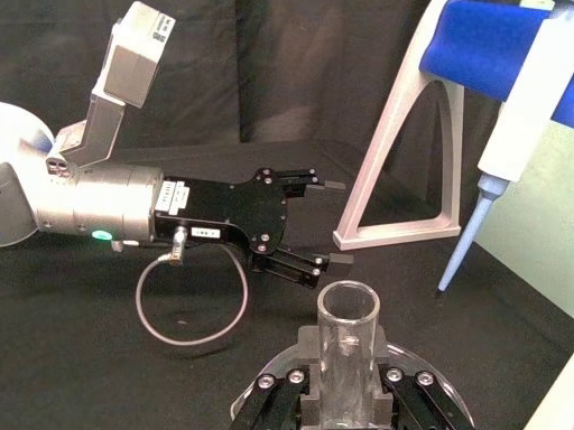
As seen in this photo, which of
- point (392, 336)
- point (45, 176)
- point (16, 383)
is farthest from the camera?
point (392, 336)

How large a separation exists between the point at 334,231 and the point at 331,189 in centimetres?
16.3

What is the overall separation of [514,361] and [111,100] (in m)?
0.38

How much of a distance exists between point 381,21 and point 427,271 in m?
0.47

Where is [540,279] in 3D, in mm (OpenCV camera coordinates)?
(477, 121, 808)

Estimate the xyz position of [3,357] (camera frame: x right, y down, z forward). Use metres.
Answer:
(-0.215, 0.108, 0.347)

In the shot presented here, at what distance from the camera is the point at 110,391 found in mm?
326

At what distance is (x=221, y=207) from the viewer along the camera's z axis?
0.34 m

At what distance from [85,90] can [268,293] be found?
45.6 centimetres

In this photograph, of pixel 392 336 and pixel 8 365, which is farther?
pixel 392 336

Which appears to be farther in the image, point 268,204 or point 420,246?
point 420,246

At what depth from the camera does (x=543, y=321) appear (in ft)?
1.39

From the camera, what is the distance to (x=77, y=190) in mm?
307

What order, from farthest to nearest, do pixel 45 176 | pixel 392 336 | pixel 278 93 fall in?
pixel 278 93 > pixel 392 336 > pixel 45 176

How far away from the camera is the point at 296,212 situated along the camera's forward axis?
575mm

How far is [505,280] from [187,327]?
1.111 ft

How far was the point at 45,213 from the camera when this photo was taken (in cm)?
30.8

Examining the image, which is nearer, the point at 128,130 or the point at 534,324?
the point at 534,324

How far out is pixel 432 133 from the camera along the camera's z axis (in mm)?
847

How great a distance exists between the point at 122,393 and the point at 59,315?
0.355 feet

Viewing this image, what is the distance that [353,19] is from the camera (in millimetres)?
725

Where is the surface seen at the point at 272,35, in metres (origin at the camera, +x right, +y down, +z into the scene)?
(-0.023, -0.294, 0.710)

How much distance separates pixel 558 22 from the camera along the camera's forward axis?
25.5 cm
